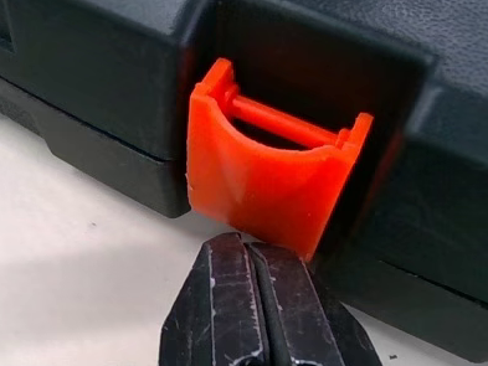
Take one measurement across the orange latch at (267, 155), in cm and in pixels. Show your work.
Actual size: about 2.6 cm
Opposite edges: (187, 119), (343, 190)
Size in pixels = sqrt((343 - 187)^2 + (190 - 119)^2) = 171 px
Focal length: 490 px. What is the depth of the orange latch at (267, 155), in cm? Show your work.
Distance = focal length * actual size / size in pixels = 490 * 2.6 / 171 = 7.5 cm
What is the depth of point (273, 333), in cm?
6.6
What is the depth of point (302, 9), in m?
0.067
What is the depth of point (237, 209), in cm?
8.3
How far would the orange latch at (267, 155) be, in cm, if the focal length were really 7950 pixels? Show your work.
Distance = focal length * actual size / size in pixels = 7950 * 2.6 / 171 = 120.9 cm
